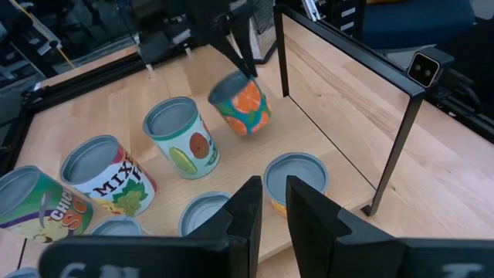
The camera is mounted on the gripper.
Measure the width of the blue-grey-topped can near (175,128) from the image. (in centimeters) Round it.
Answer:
about 6 cm
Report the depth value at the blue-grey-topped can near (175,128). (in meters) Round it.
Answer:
about 0.28 m
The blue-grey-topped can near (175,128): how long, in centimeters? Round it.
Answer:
about 10 cm
